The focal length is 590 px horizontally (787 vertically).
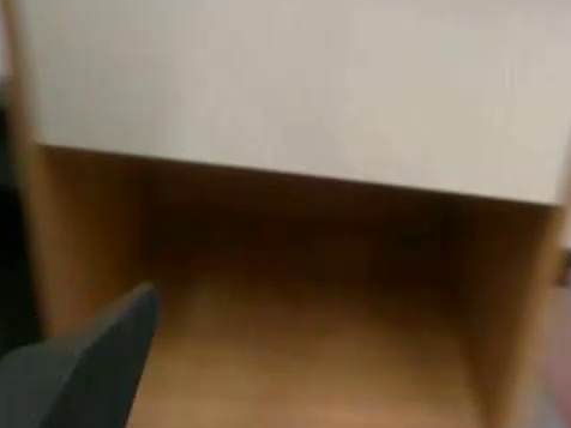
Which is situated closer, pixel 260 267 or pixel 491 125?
pixel 491 125

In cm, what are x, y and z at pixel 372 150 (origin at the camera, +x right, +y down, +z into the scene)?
(5.8, -3.1, 39.1)

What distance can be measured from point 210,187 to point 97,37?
1.305 ft

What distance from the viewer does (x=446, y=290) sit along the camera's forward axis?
27.30 inches

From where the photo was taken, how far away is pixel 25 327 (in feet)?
2.19

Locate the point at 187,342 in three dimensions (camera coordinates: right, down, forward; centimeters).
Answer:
(-10.0, 10.0, 61.5)

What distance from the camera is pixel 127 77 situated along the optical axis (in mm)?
385

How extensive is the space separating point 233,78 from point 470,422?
1.174ft

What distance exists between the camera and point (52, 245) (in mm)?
433

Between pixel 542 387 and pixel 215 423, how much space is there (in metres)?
0.41

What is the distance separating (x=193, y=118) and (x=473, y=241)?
362 millimetres

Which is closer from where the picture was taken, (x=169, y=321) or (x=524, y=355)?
(x=524, y=355)

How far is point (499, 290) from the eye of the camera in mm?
540

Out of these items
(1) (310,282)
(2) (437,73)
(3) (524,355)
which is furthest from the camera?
(1) (310,282)

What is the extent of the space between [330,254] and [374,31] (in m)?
0.40

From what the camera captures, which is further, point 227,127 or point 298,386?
point 298,386

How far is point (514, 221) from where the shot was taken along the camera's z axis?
50.8 cm

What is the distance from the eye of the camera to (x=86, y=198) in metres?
0.50

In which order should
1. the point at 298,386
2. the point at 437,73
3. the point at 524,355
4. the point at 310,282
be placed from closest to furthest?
the point at 437,73 < the point at 524,355 < the point at 298,386 < the point at 310,282

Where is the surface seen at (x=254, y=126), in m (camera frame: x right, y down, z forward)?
(-0.019, -0.042, 0.390)

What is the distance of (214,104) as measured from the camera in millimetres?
386

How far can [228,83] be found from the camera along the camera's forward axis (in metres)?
0.38
